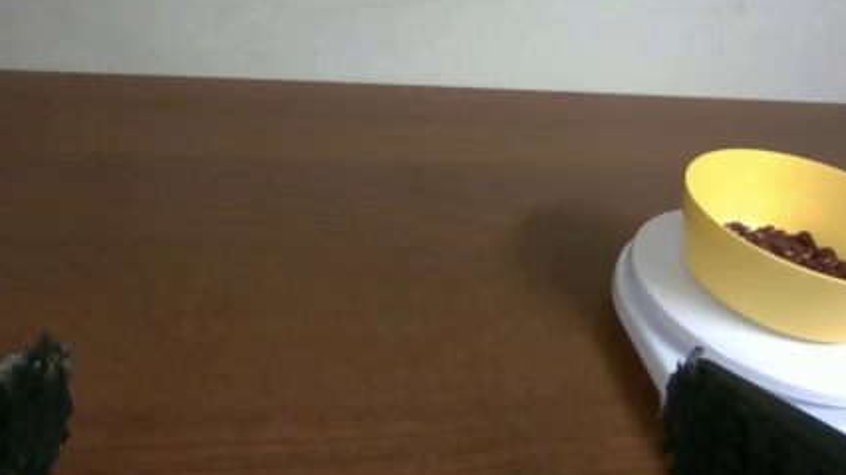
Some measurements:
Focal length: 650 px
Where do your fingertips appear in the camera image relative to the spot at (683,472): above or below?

above

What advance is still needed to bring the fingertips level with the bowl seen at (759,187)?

25.4 cm

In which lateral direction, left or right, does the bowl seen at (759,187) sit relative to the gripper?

right

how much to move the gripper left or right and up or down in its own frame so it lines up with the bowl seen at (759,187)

21.9 cm to the right and 10.4 cm down

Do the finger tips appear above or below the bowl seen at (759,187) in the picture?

below

